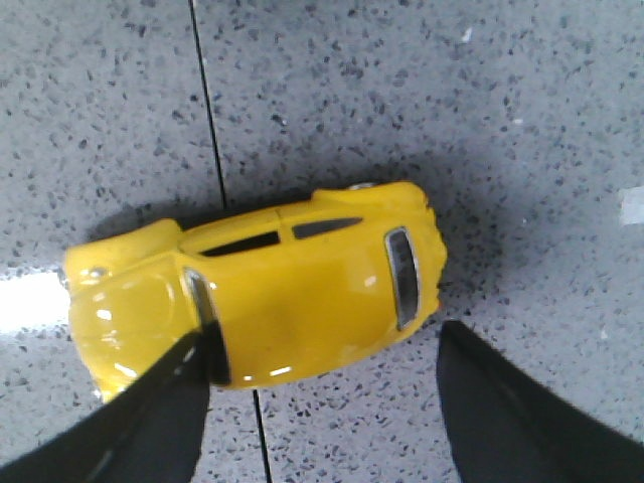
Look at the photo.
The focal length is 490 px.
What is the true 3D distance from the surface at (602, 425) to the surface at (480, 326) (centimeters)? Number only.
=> 9.6
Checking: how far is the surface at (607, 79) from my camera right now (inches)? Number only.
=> 6.3
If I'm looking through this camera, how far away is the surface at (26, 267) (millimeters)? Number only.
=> 140
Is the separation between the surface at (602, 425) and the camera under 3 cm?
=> No.
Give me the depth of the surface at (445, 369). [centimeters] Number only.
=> 10.9
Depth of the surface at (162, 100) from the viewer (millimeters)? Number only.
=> 138
